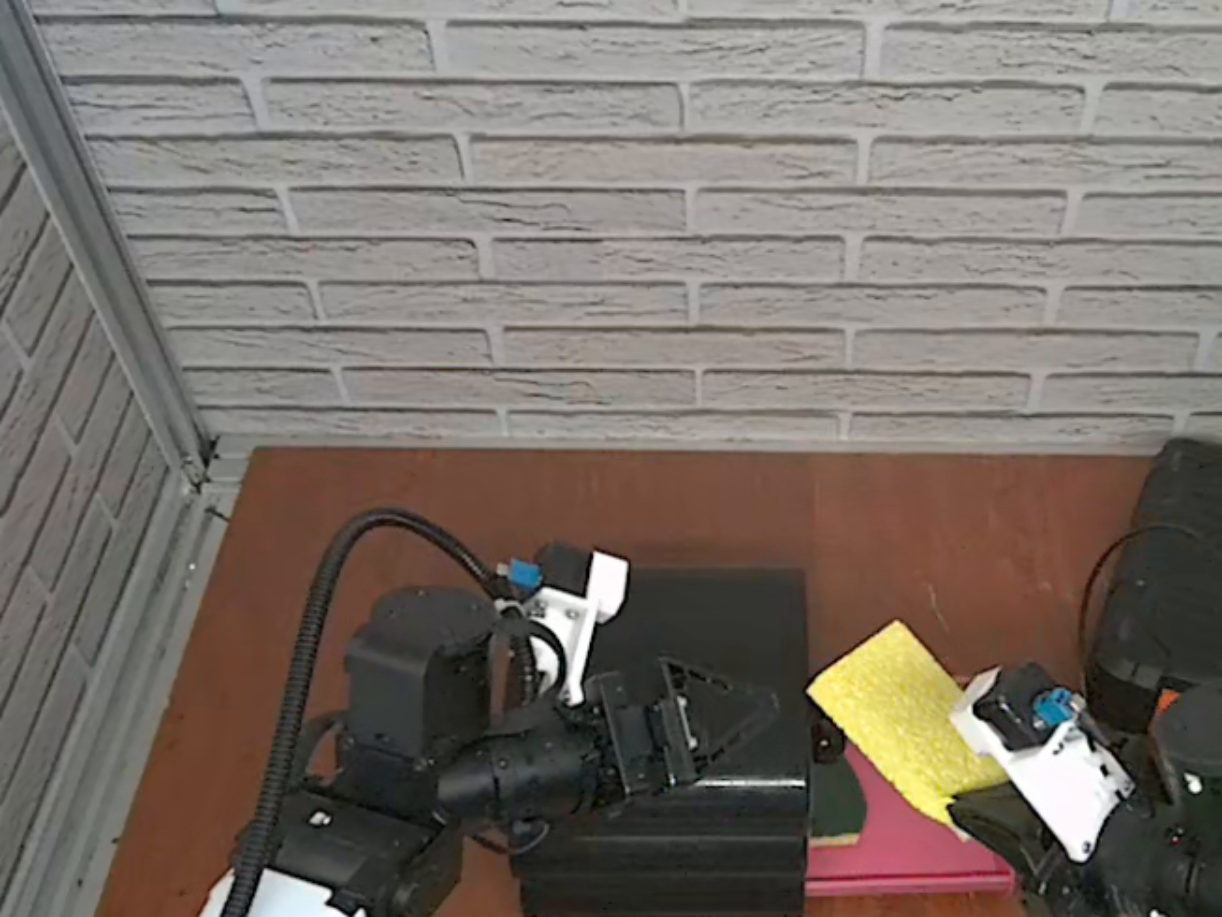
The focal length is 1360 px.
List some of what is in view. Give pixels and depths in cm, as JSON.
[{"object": "green wavy scouring sponge", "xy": [835, 818], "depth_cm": 96.1}]
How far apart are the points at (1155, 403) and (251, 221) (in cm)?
78.9
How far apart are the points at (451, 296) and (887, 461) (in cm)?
41.1
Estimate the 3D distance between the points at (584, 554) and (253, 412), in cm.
65.1
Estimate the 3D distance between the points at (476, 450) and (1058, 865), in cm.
78.5
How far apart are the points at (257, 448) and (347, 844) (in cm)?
74.8
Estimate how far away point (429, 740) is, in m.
0.611
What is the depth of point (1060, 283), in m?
1.145
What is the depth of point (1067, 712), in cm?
59.3
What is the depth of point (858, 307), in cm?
115.8
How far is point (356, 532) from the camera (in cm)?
64.7
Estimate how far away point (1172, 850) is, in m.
0.607
